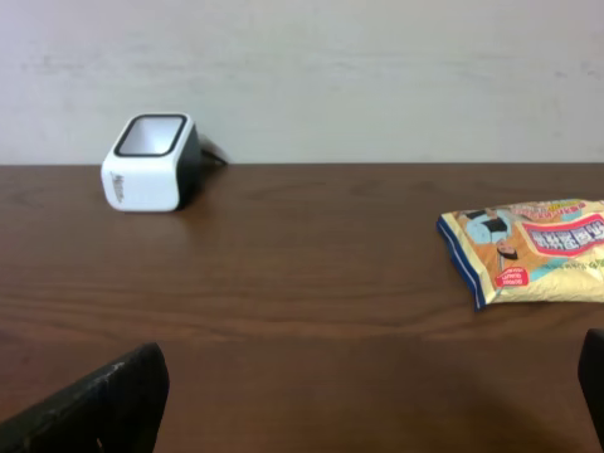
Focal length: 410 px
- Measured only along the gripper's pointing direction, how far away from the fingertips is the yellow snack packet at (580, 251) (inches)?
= 9.9
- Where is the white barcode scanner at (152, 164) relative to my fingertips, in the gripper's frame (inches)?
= left: 9.4; down: 2.2; forward: 14.6
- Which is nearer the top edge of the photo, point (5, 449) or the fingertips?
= The fingertips.
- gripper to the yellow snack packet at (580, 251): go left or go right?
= right
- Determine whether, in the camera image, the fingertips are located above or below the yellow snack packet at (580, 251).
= Below.
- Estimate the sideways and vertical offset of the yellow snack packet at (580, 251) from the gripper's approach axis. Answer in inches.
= right: 7.6; down: 4.0
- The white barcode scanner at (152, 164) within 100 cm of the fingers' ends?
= Yes.
